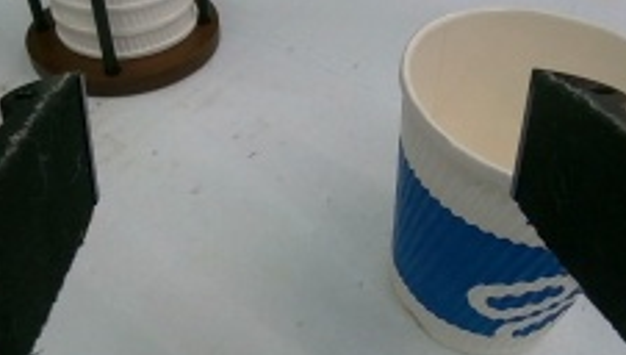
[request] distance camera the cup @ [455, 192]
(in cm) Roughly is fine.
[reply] 15
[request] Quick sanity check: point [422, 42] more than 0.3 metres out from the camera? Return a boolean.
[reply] false
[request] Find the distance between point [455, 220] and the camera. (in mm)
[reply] 161
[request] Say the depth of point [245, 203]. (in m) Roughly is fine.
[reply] 0.25
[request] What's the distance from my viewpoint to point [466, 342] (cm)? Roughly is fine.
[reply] 20
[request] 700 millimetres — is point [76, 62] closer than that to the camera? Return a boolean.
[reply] true
